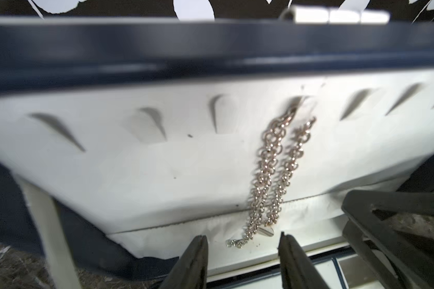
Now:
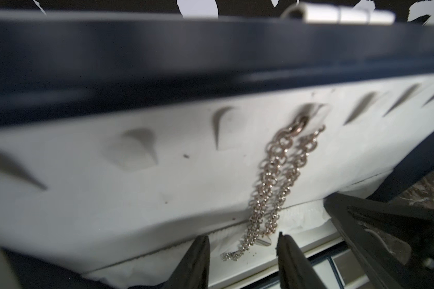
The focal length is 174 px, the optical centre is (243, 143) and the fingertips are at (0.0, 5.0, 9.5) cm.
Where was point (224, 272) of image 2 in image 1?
[228, 257]
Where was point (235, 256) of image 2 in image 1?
[239, 244]
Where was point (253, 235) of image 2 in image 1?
[256, 223]
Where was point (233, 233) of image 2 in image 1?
[236, 220]
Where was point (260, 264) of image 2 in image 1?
[263, 255]
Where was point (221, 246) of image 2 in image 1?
[225, 231]
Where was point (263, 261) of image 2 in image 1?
[266, 253]
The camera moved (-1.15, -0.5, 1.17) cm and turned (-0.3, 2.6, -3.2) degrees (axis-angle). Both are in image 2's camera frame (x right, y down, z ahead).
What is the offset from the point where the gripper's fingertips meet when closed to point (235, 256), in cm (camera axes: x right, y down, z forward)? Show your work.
Match in image 1: (239, 244)
Lens distortion: small
With the camera's turn undone = (239, 244) rotated by (0.3, -2.6, 3.2) degrees = (226, 242)
Shift in y = 242 − 256 = -14 px
Pixels from centre = 242 − 143 = 99 px
Depth = (focal length × move down − pixels from centre × move ahead) ÷ shift = (174 × (-0.5) − 99 × 1.17) ÷ (-14) = (-87 − 115.83) ÷ (-14) = -202.83 ÷ (-14) = 14.5 cm
Right of the camera ≈ -0.7 cm
Down from the camera ≈ 8.8 cm
Offset = (right, down, depth) − fingertips = (-0.7, 8.8, 14.5) − (0.0, 5.0, 9.5) = (-0.7, 3.8, 5.0) cm
Between the fingers? no
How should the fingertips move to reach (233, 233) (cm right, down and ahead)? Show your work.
Match in image 1: (236, 220)
Lens distortion: small
With the camera's turn undone = (236, 220) rotated by (0.3, -2.6, 3.2) degrees = (224, 218)
Shift in y = 218 − 233 = -15 px
Pixels from centre = 218 − 143 = 75 px
Depth = (focal length × move down − pixels from centre × move ahead) ÷ shift = (174 × (-0.5) − 75 × 1.17) ÷ (-15) = (-87 − 87.75) ÷ (-15) = -174.75 ÷ (-15) = 11.7 cm
Right of the camera ≈ -0.7 cm
Down from the camera ≈ 5.7 cm
Offset = (right, down, depth) − fingertips = (-0.7, 5.7, 11.7) − (0.0, 5.0, 9.5) = (-0.7, 0.7, 2.2) cm
Between the fingers? no
